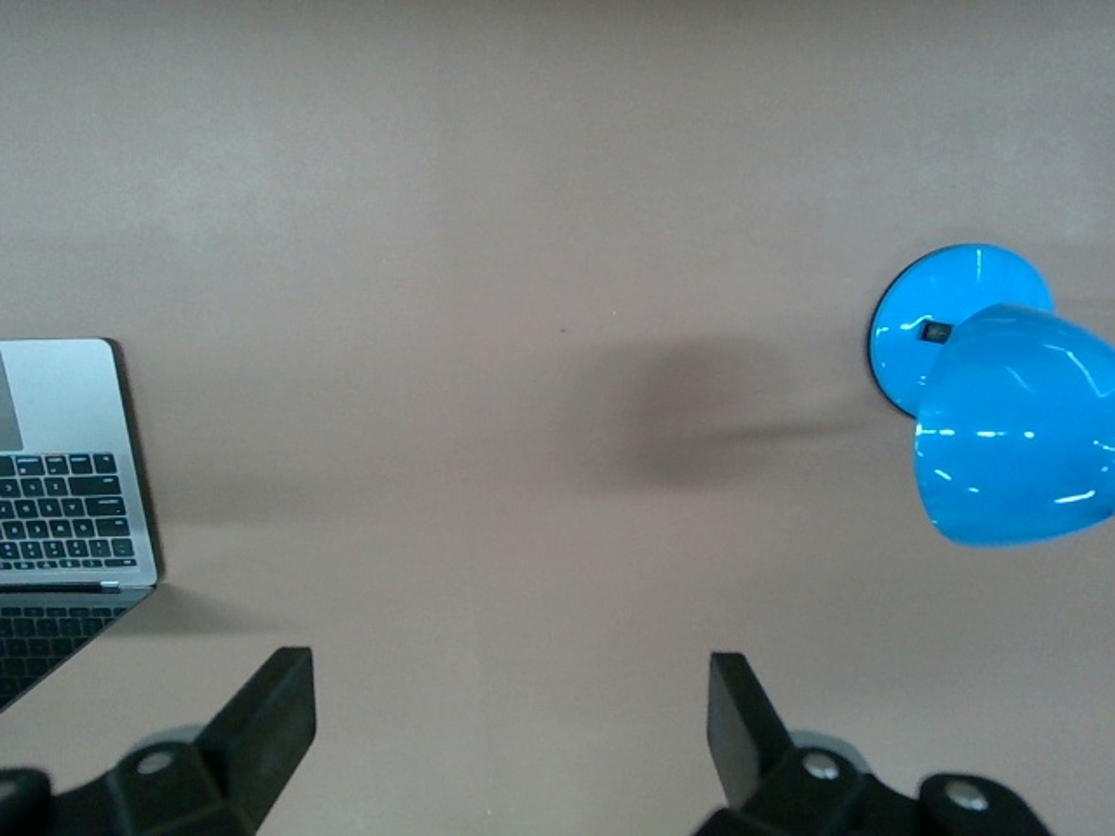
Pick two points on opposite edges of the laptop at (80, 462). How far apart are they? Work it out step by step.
True span ≈ 23.3 cm
Edges: (80, 338), (80, 648)
Apparent span = 648 − 338 = 310 px
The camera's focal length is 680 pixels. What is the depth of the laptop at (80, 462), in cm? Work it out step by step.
Depth = focal length × true span / apparent span = 680 × 23.3 / 310 = 51.1 cm
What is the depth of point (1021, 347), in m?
0.30
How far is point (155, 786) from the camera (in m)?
0.10
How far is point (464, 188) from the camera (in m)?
0.50
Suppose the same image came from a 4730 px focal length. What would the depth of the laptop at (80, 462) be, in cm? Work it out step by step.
Depth = focal length × true span / apparent span = 4730 × 23.3 / 310 = 355.5 cm
